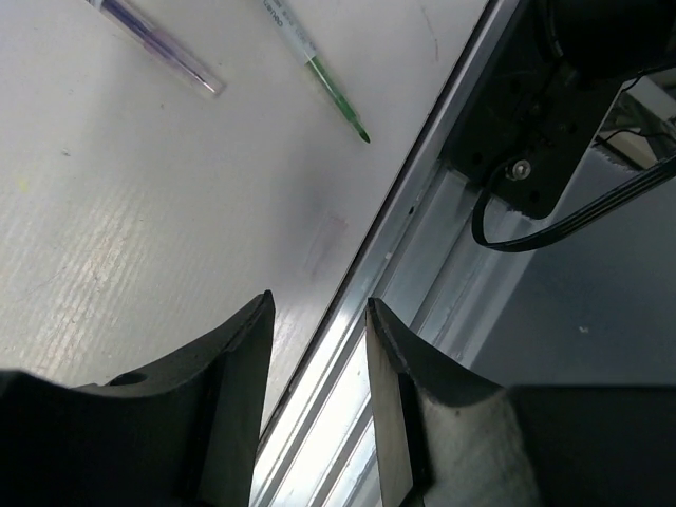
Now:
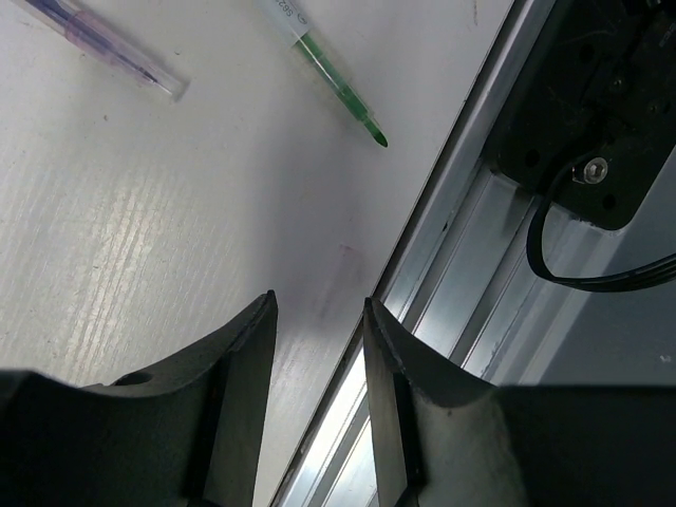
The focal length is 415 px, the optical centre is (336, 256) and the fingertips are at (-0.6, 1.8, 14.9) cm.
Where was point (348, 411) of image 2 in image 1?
[330, 355]
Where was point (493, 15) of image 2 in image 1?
[450, 55]
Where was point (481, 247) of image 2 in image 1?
[438, 229]
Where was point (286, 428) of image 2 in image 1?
[278, 368]
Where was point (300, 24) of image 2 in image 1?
[311, 50]
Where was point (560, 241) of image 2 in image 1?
[499, 227]
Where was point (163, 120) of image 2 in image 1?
[205, 111]
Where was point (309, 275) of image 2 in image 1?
[305, 241]
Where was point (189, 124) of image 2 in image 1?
[224, 115]
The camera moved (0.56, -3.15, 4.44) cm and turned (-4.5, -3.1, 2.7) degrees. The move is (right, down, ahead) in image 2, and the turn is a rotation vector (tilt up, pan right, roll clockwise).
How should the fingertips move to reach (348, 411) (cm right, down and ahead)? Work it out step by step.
Same point in image 1: (330, 355)
Lens distortion: small
Corrected for the turn = (330, 355) rotated by (4.5, 3.1, -2.7) degrees = (356, 321)
Shift in y = 321 - 411 = -90 px
Pixels from centre = 321 - 256 = 65 px
Depth = (focal length · move down - pixels from centre · move ahead) / shift = (415 · (-3.15) - 65 · 4.44) / (-90) = (-1307.25 - 288.6) / (-90) = -1595.85 / (-90) = 17.7 cm
Right of the camera = (x - centre x) · depth / focal length = (348 - 336) · 17.7 / 415 = 0.5 cm
Down from the camera = (y - centre y) · depth / focal length = (411 - 256) · 17.7 / 415 = 6.6 cm
Offset = (right, down, depth) - fingertips = (0.5, 6.6, 17.7) - (-0.6, 1.8, 14.9) = (1.1, 4.8, 2.8) cm
Would closing now pinch that exact spot? no
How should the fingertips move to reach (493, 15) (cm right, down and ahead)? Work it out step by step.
Same point in image 1: (450, 55)
Lens distortion: small
Corrected for the turn = (450, 55) rotated by (4.5, 3.1, -2.7) degrees = (469, 3)
Shift in x = 469 - 493 = -24 px
Pixels from centre = 469 - 336 = 133 px
Depth = (focal length · move right - pixels from centre · move ahead) / shift = (415 · 0.56 - 133 · 4.44) / (-24) = (232.4 - 590.52) / (-24) = -358.12 / (-24) = 14.9 cm
Right of the camera ≈ 5.8 cm
Down from the camera ≈ -8.7 cm
Offset = (right, down, depth) - fingertips = (5.8, -8.7, 14.9) - (-0.6, 1.8, 14.9) = (6.4, -10.5, 0.0) cm
Would closing now pinch that exact spot? no
